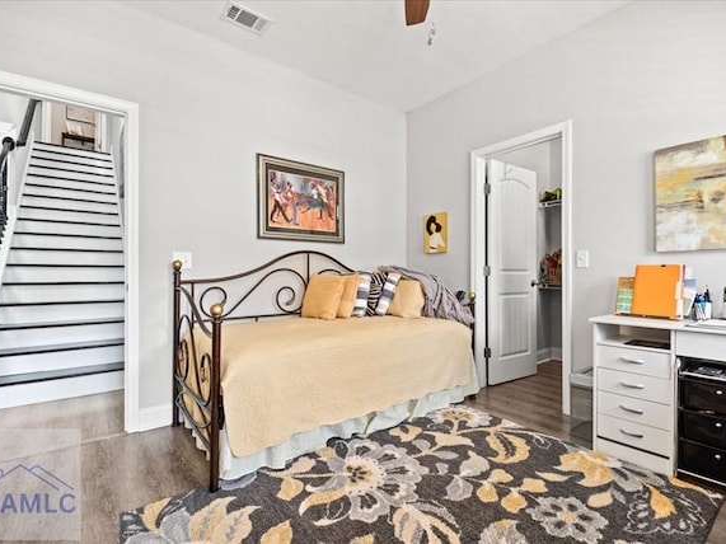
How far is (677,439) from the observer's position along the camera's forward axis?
6.02ft

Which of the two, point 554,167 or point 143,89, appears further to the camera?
point 554,167

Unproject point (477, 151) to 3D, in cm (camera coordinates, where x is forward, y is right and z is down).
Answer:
(338, 101, -106)

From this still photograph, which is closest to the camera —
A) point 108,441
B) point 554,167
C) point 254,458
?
point 254,458

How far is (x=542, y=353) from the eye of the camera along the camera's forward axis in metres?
4.35

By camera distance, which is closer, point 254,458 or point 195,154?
point 254,458

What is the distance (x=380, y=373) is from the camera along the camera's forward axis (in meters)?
2.40

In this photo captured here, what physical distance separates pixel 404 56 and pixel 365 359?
2372mm

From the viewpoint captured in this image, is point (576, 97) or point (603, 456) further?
point (576, 97)

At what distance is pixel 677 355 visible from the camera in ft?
6.05

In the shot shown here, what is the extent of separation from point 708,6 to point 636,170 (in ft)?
3.01

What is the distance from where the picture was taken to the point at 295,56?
3076 mm

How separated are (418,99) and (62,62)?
280 cm

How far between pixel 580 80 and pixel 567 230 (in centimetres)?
106

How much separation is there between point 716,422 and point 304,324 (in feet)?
7.38

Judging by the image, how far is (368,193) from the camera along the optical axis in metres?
3.83

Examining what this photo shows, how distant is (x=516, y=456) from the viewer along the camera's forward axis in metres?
2.06

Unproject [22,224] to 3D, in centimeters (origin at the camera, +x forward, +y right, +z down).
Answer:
(406, -349, -49)

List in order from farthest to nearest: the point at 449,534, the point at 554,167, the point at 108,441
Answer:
the point at 554,167 > the point at 108,441 > the point at 449,534

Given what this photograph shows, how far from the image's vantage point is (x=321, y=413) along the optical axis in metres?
2.14

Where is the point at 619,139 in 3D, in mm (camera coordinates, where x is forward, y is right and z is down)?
(2481, 1678, -866)

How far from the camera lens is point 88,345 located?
3363 mm

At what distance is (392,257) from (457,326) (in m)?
1.31
